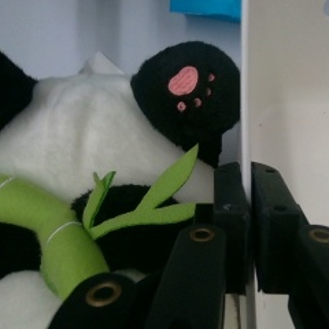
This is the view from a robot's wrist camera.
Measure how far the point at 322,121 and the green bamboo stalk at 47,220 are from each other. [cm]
20.6cm

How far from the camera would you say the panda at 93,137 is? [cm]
14.1cm

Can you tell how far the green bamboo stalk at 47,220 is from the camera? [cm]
12.4cm

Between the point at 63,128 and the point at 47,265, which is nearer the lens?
The point at 47,265

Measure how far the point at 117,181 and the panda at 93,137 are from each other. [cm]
2.2cm

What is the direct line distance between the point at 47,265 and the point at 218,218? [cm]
7.1cm

